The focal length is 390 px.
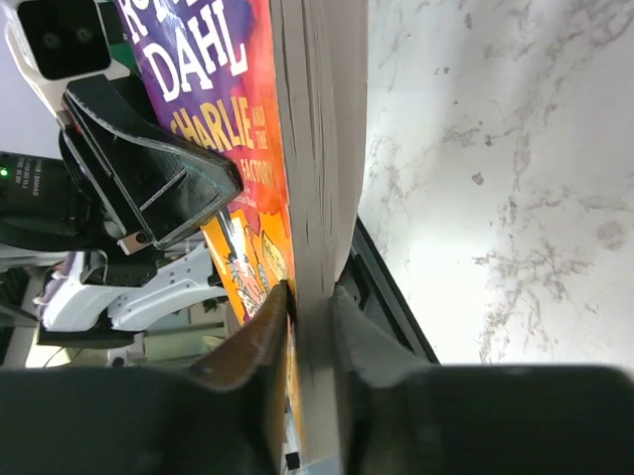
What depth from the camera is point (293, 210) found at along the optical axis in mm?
116

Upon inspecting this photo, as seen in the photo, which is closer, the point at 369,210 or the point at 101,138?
the point at 101,138

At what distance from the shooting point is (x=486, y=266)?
25.7 centimetres

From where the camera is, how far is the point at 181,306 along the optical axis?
0.491 metres

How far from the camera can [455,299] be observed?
290 mm

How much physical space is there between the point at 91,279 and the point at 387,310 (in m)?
0.276

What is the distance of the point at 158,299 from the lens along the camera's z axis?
475 mm

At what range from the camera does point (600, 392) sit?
3.3 cm

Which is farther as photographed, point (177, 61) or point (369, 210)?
point (369, 210)

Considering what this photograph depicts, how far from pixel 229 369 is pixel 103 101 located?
191 mm

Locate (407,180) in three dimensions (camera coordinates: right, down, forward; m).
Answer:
(0.079, -0.050, 0.344)

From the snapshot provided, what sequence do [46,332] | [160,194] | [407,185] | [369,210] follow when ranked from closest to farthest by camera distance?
[160,194]
[407,185]
[369,210]
[46,332]

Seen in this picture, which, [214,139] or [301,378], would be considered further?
[214,139]

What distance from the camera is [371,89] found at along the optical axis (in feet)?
1.290

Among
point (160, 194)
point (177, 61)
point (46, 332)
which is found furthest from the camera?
point (46, 332)

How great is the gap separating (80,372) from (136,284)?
359 mm

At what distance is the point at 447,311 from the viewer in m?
0.301

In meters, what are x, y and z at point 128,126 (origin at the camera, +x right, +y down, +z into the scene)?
(-0.097, -0.057, 0.201)

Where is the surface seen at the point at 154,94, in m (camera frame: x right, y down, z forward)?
(-0.079, -0.069, 0.189)

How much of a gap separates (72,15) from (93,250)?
0.169 metres

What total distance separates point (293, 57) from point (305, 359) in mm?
93

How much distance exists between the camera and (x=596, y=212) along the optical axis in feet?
0.609

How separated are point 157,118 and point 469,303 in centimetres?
23.0
